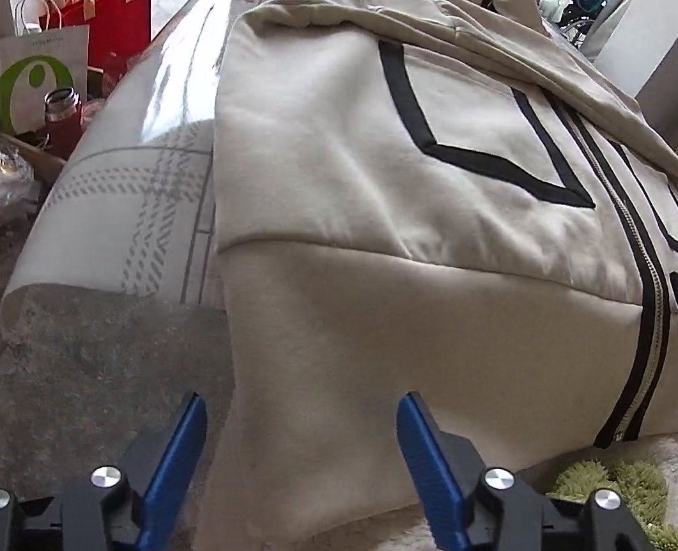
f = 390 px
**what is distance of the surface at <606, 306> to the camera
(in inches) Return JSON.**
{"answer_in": 6.4}

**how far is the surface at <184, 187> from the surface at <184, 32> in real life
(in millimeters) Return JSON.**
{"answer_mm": 138}

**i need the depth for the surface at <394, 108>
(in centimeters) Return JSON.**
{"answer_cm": 18.2}

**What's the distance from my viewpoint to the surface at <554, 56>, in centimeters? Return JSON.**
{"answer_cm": 34.0}

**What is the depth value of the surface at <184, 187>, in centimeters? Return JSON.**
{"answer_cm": 13.0}

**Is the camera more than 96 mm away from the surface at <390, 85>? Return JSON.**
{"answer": true}

